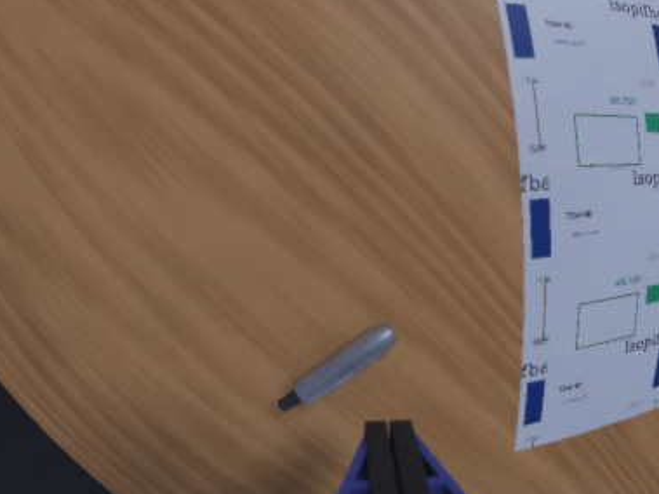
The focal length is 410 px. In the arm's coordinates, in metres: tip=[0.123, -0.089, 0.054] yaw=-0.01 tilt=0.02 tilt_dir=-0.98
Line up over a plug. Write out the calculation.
Plug: at (339, 366)
Where the gripper would land: (375, 373)
Error right in the picture ≈ -0.013 m
Error up in the picture ≈ 0.009 m
Picture right, in the arm's axes = (cos(yaw), sin(yaw)) = (cos(-0.01), sin(-0.01)) = (1.000, -0.010)
Picture up, in the arm's axes = (-sin(yaw), cos(yaw)) = (0.010, 1.000)
Move = error right · picture right + error up · picture up = -0.013 · (1.000, -0.010) + 0.009 · (0.010, 1.000) = (-0.013, 0.009) m
Target = tip + move = (0.123, -0.089) + (-0.013, 0.009) = (0.110, -0.080) m
Length of the move = √((-0.013)² + 0.009²) = 0.016 m
Already lined up (within 0.02 m)? 0.016 < 0.02, so yes
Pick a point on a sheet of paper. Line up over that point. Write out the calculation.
Sheet of paper: at (633, 131)
Where the gripper would land: (375, 373)
Error right in the picture ≈ 0.110 m
Error up in the picture ≈ 0.096 m
Picture right, in the arm's axes = (cos(yaw), sin(yaw)) = (cos(-0.01), sin(-0.01)) = (1.000, -0.010)
Picture up, in the arm's axes = (-sin(yaw), cos(yaw)) = (0.010, 1.000)
Move = error right · picture right + error up · picture up = 0.110 · (1.000, -0.010) + 0.096 · (0.010, 1.000) = (0.111, 0.095) m
Target = tip + move = (0.123, -0.089) + (0.111, 0.095) = (0.234, 0.006) m
Length of the move = √(0.111² + 0.095²) = 0.146 m
Already lined up (within 0.02 m)? 0.146 ≥ 0.02, so no
